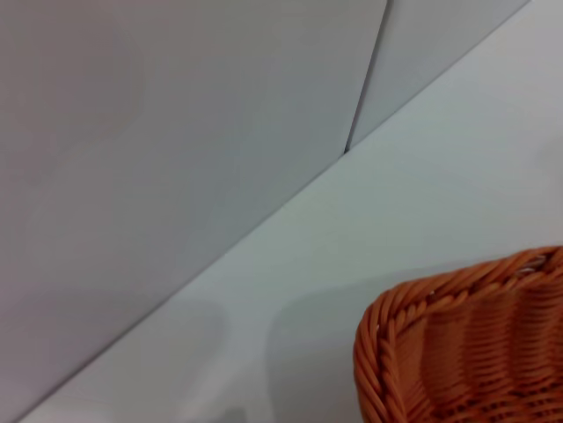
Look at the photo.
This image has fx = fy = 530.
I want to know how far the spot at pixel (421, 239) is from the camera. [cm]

I'd say 34.7 cm.

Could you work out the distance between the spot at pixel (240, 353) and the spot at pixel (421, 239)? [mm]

About 139 mm, straight-line.

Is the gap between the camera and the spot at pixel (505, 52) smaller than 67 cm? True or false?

true

